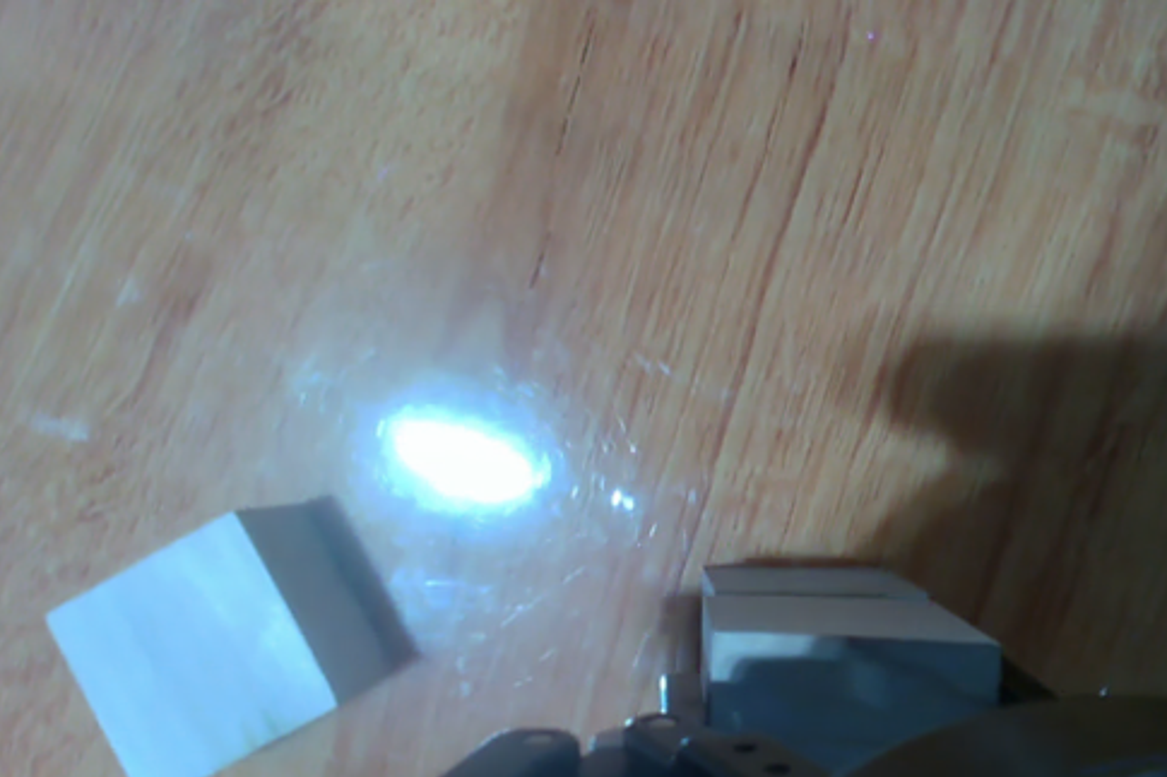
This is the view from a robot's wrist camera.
Based on the photo, the length of the block seen at (222, 641) is estimated at 7.4cm.
The camera depth at the block seen at (222, 641) is 24.5cm.
In reality, the block seen at (222, 641) is 4.9cm wide.
